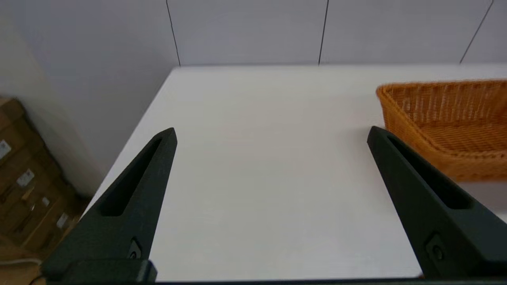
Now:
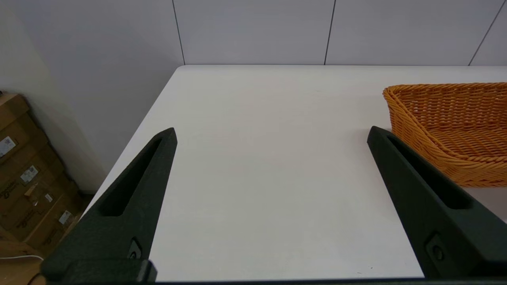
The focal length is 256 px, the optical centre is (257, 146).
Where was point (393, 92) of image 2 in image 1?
[385, 90]
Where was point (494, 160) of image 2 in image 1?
[483, 155]
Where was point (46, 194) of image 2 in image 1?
[43, 198]
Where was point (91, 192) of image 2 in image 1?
[88, 195]
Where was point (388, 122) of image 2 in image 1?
[382, 121]
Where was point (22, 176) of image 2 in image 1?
[18, 181]
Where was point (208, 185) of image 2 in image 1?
[206, 185]
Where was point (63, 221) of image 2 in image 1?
[61, 225]
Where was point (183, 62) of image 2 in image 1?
[179, 63]
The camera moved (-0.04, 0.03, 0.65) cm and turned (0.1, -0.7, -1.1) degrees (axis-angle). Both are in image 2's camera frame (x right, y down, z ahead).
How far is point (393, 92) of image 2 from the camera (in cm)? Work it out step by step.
Match in image 1: (385, 90)
Lens distortion: small
Without the rotation = (385, 90) rotated by (-0.1, 0.7, 1.1) degrees = (390, 93)
Parallax in x = 390 - 393 = -3 px, too small to triangulate
Depth by eye ≈ 42.3 cm
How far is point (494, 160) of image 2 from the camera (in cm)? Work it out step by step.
Match in image 1: (483, 155)
Lens distortion: small
Without the rotation = (483, 155) rotated by (-0.1, 0.7, 1.1) degrees = (488, 160)
Parallax in x = 488 - 494 = -6 px, too small to triangulate
Depth by eye ≈ 29.5 cm
